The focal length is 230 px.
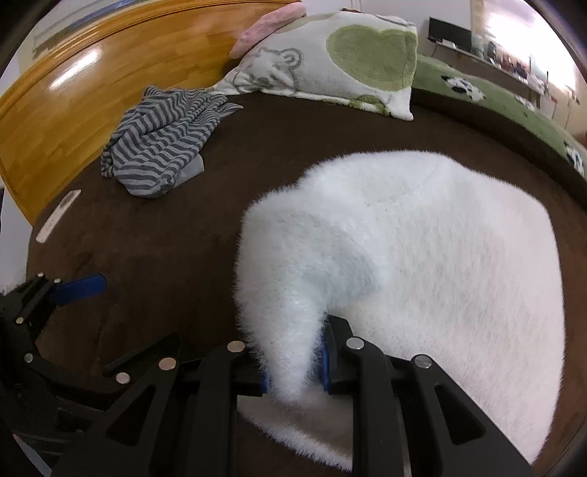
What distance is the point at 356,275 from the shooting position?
0.338 ft

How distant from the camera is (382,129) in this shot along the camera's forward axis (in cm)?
36.8

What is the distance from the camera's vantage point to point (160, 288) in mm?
194

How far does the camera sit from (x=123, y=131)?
1.046 ft

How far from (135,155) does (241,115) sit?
25.7 centimetres

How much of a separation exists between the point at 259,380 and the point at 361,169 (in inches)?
5.29

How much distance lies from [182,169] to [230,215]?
0.15 metres

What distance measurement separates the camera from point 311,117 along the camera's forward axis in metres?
0.41

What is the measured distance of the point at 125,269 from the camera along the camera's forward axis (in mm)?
210

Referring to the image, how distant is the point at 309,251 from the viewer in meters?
0.10

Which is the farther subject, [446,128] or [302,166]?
[446,128]

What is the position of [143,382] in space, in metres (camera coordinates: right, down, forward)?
(-0.049, 0.045, 0.052)

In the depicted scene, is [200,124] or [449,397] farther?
[200,124]

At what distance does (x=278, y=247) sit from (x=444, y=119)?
0.59m

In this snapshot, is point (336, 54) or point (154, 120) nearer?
point (154, 120)

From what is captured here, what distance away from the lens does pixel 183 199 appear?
281mm

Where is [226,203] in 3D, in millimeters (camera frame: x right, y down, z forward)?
(-81, -50, 266)

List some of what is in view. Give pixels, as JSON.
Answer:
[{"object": "white fluffy garment", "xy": [421, 264]}]
